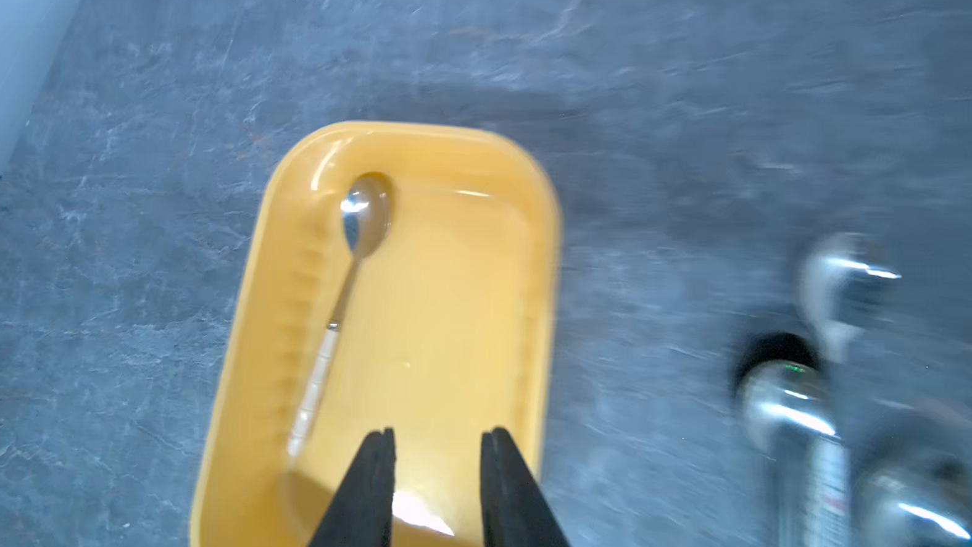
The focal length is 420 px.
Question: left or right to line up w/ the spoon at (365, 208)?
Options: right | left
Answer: left

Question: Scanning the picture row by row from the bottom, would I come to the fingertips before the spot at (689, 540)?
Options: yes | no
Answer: no

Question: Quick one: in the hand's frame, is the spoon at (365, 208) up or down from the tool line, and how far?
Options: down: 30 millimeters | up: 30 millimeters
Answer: down: 30 millimeters

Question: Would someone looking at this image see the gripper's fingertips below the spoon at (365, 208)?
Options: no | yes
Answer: yes

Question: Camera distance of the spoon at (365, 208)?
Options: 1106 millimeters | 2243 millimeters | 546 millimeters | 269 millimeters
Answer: 269 millimeters

